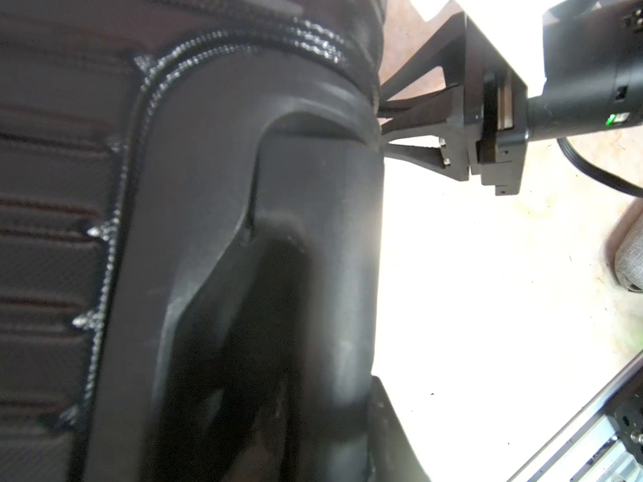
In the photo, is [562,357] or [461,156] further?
[562,357]

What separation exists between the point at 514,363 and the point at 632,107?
26.4 centimetres

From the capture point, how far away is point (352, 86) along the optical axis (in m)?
0.067

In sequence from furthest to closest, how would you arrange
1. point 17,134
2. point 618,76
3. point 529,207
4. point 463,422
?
point 529,207, point 463,422, point 618,76, point 17,134

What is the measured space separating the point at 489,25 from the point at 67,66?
0.449ft

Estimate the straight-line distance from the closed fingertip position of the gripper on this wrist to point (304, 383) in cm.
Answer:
4.2

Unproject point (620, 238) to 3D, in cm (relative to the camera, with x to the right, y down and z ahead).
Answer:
(37.6, -0.3, 33.9)

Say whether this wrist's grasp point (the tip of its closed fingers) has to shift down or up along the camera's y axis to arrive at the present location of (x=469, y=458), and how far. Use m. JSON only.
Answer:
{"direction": "down", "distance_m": 0.163}

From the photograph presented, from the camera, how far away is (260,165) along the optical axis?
0.063 m

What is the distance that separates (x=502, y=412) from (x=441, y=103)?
1.022ft

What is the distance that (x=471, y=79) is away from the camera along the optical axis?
144 mm

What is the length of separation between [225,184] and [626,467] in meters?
0.501

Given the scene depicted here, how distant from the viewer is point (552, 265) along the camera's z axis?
12.64 inches

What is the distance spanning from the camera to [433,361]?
288 mm

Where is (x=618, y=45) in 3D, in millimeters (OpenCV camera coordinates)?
(135, -84, 122)

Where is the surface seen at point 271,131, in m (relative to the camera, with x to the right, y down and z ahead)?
(-0.012, -0.024, 0.064)

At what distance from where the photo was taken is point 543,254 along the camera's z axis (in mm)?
321

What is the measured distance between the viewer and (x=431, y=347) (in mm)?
289

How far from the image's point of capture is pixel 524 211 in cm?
32.3

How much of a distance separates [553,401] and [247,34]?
0.423 metres

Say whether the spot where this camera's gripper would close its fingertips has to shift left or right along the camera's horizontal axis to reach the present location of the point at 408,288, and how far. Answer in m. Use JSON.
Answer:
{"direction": "right", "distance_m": 0.093}

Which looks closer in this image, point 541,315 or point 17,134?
point 17,134

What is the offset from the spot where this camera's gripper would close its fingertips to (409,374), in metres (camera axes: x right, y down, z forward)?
(0.091, 0.080, 0.186)

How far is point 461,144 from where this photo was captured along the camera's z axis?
0.521 feet

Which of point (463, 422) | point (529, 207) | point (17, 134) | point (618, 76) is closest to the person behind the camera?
point (17, 134)

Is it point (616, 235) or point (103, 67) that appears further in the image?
point (616, 235)

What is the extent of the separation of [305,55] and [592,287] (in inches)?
17.06
